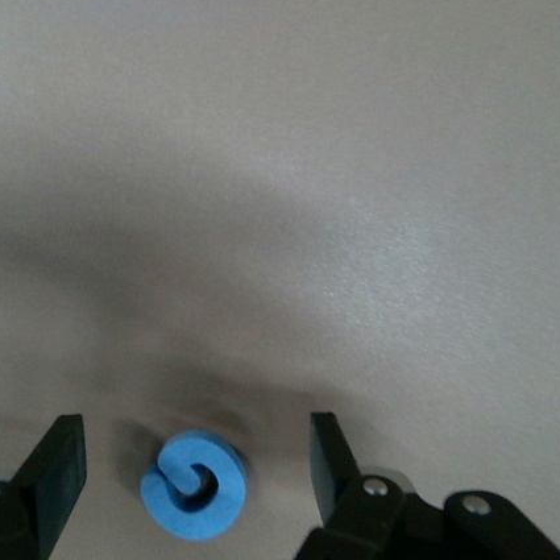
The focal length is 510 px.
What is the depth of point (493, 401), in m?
0.16
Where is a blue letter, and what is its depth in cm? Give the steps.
Pixel: (194, 485)
Edges: (168, 530), (226, 442)
Size in the image = √((226 − 168)² + (530 − 442)²) = 105 px
Physical size ≈ 3.2 cm
Distance from the camera = focal length × physical size ÷ size in the image = 510 × 3.2 ÷ 105 = 15.5 cm
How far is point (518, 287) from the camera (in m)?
0.16
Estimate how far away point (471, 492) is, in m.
0.10
